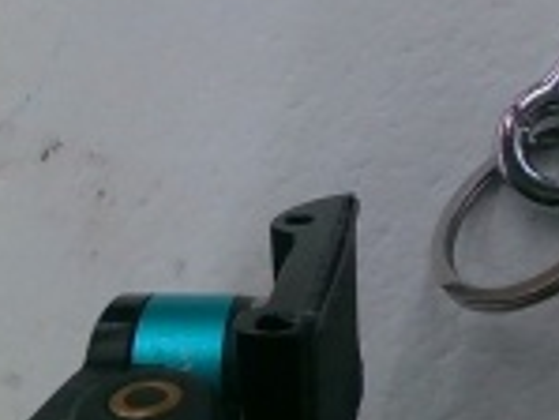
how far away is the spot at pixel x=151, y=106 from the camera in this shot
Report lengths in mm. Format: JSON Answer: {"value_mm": 149}
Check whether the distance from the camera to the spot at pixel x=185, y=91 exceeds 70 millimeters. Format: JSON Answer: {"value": true}
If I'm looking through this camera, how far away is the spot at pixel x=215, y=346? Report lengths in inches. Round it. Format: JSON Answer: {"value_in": 3}
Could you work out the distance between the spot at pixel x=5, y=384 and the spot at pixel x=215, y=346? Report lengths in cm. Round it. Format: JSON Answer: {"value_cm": 8}
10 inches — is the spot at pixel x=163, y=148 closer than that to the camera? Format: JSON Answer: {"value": true}
